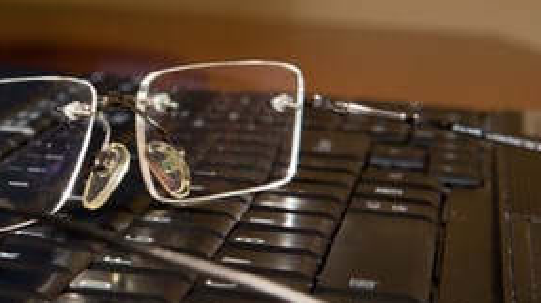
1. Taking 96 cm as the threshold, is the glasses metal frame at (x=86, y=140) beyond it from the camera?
no
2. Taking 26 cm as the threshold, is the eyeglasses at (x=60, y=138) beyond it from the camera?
yes
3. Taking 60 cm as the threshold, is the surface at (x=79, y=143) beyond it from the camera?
no
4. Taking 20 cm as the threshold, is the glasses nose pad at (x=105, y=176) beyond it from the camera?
yes
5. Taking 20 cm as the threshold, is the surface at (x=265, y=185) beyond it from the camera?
yes
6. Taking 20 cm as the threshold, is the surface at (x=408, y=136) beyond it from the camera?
yes
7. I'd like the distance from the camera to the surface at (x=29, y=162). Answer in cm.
Looks like 40.5 cm.
